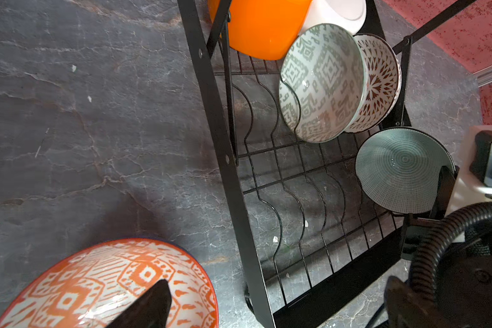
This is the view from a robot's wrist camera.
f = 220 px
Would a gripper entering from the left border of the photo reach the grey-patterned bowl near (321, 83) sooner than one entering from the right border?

no

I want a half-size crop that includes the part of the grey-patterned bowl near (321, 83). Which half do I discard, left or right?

left

